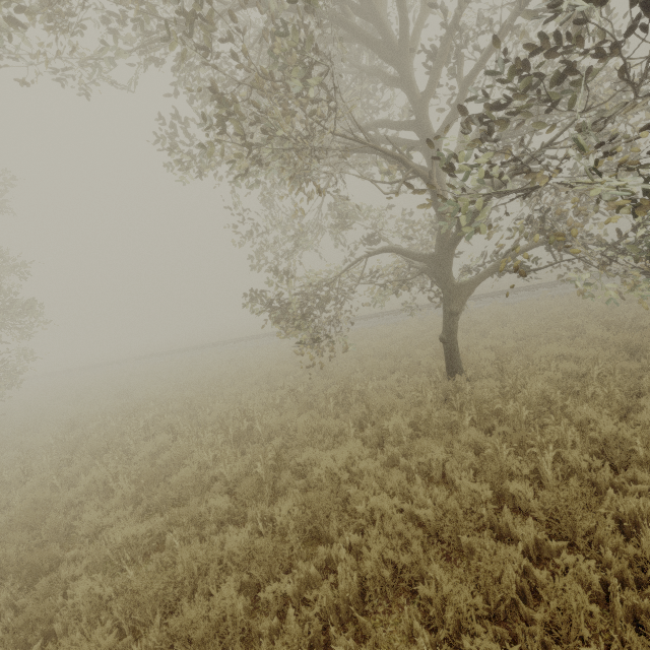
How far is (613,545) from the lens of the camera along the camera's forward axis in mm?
3375

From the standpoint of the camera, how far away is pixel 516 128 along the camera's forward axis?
4.09 metres

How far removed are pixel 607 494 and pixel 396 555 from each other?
2769 mm

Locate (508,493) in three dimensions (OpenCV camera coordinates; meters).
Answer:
(2.58, 2.36, 4.57)

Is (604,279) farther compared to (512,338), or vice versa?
(604,279)

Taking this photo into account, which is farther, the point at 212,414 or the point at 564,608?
the point at 212,414

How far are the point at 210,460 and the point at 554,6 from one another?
337 inches

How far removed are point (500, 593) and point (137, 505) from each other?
6.37 m

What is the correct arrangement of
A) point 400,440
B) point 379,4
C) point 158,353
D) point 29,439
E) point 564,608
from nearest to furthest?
point 564,608 → point 400,440 → point 379,4 → point 29,439 → point 158,353

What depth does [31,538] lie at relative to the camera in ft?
18.7

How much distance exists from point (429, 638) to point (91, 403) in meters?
17.4

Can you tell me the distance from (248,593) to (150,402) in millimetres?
10296

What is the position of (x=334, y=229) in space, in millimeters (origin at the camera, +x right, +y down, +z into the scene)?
(367, -3650, 12359)

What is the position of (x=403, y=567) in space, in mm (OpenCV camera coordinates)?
(947, 2914, 3910)

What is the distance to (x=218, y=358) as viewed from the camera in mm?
22656

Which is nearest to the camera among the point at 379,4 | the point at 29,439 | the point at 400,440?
the point at 400,440

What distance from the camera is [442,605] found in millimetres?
3209

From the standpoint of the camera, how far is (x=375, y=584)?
143 inches

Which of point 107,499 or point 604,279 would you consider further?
point 604,279

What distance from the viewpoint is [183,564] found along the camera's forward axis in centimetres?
402

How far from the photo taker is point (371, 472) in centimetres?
546

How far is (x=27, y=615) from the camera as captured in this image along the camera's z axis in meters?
3.89
